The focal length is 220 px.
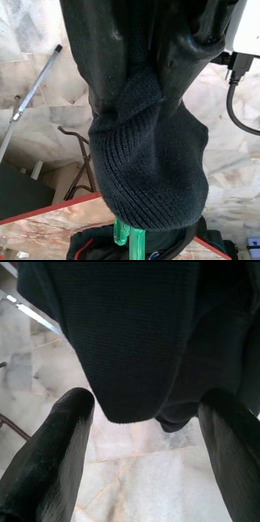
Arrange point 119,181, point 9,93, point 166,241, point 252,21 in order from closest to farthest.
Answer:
point 119,181 → point 252,21 → point 166,241 → point 9,93

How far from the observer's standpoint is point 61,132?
144.1 centimetres

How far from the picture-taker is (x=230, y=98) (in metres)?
0.247

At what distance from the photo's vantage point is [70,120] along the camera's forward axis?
4.428 feet

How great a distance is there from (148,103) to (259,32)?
6.78 inches

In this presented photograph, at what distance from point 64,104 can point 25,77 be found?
241 mm

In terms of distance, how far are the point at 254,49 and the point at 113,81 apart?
18.0cm

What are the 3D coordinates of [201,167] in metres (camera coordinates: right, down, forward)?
(0.032, 0.017, 0.096)

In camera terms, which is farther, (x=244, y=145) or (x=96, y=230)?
(x=244, y=145)

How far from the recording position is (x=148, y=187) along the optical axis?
6.7cm

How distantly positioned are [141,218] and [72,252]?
2.898 feet

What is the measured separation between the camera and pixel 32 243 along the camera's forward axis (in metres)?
0.974

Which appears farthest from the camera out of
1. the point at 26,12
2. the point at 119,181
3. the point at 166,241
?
the point at 26,12

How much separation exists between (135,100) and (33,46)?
1096 mm

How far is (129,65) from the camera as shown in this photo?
0.063 m

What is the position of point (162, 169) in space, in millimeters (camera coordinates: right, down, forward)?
(11, 14, 74)

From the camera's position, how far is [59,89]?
3.832 feet

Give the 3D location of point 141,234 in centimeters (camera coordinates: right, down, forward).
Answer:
(0.7, 6.1, 12.5)

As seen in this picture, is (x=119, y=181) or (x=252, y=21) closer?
(x=119, y=181)

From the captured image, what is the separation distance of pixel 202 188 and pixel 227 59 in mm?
190

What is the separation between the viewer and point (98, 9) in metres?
0.066

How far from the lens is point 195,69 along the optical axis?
0.211 ft

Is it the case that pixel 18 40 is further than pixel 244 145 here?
No
